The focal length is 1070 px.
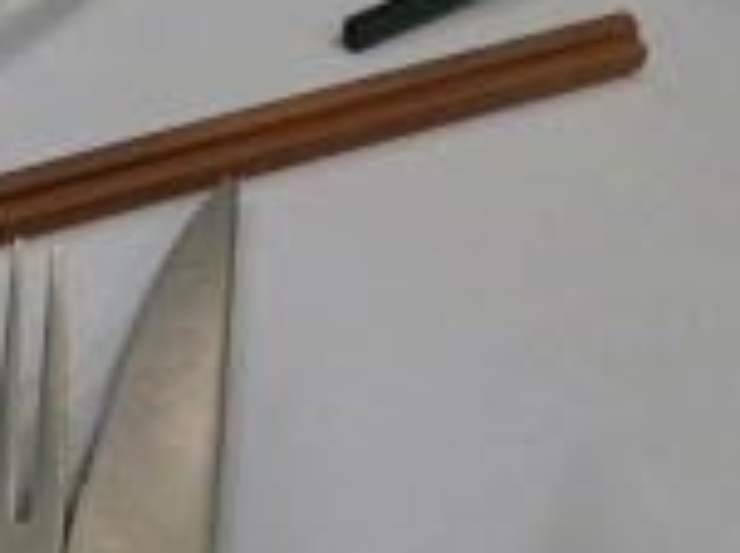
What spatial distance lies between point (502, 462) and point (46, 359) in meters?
0.07

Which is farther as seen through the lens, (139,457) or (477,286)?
(477,286)

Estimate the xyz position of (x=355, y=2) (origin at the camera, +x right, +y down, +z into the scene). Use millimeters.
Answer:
(-4, -65, 262)

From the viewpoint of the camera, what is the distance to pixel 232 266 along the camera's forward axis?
18.7 centimetres

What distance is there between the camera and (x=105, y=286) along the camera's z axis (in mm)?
185

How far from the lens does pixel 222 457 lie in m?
0.16

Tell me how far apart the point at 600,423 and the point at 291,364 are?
0.05 m

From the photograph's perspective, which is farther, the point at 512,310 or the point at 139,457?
the point at 512,310

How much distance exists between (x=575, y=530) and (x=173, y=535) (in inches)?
2.46

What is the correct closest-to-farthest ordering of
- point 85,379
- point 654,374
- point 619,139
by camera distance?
point 85,379, point 654,374, point 619,139

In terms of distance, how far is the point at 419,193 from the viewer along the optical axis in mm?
216

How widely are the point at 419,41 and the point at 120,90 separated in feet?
0.24

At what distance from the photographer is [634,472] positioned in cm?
17.5

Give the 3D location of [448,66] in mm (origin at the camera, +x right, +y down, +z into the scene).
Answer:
(17, -45, 238)

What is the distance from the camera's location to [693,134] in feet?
0.81

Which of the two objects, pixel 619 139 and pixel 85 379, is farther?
pixel 619 139

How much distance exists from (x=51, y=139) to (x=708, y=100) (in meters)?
0.15

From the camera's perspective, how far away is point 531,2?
0.28 m

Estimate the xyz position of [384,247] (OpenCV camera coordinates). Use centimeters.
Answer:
(0.2, -0.5, 20.4)

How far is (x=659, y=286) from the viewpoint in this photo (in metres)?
0.21

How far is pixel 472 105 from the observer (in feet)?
0.77

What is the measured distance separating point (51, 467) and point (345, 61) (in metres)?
0.12

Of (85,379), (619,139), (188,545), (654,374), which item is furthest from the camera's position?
(619,139)
